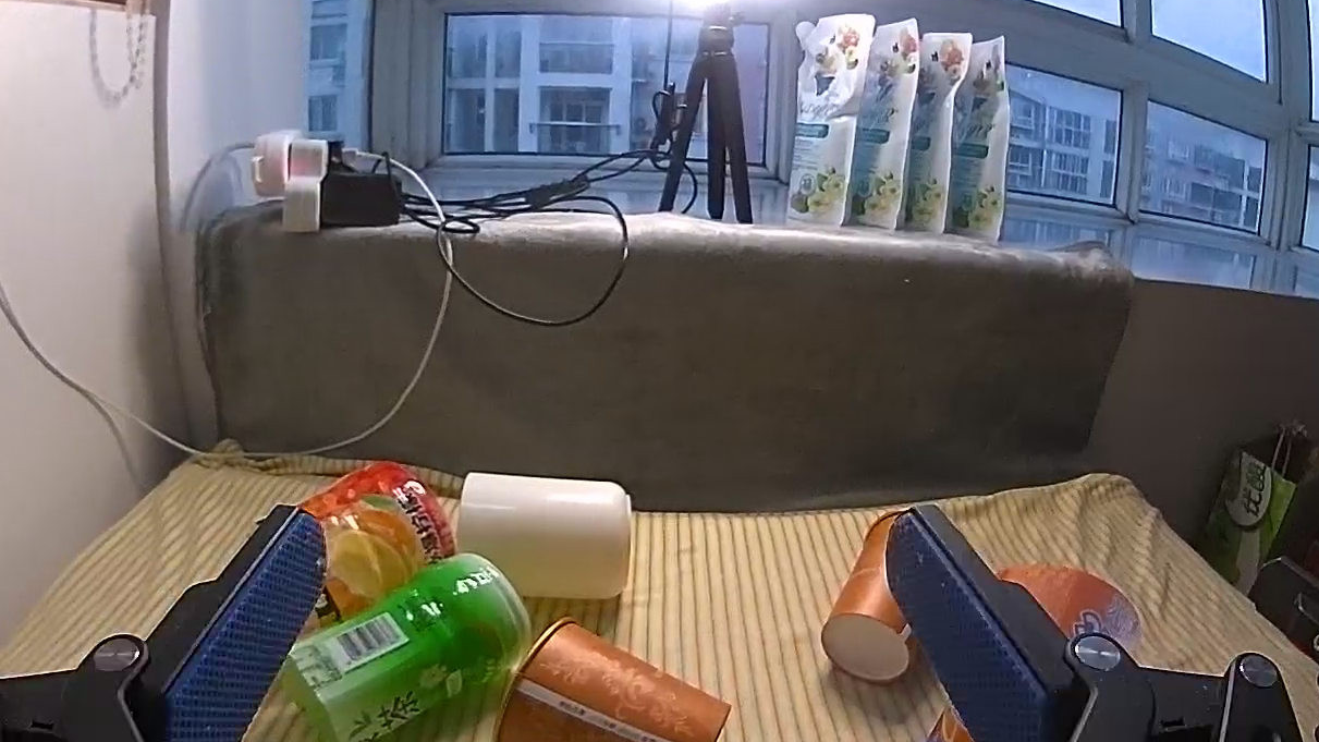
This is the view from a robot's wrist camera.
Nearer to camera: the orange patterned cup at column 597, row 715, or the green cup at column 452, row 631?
the orange patterned cup
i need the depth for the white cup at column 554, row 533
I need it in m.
approx. 0.352 m
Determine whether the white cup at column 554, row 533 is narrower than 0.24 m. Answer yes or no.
yes
